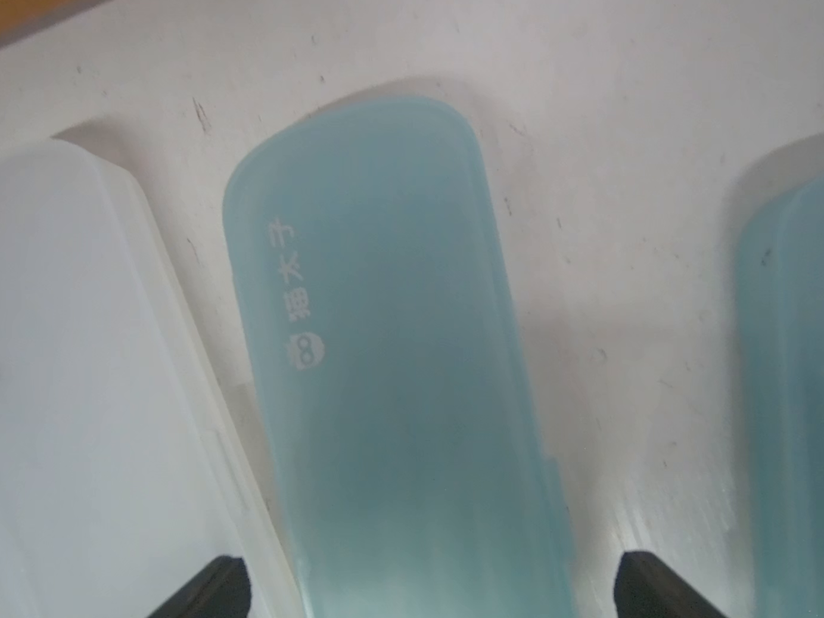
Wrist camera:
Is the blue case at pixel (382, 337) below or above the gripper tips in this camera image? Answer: above
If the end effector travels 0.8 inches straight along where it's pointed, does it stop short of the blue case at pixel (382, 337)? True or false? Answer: true
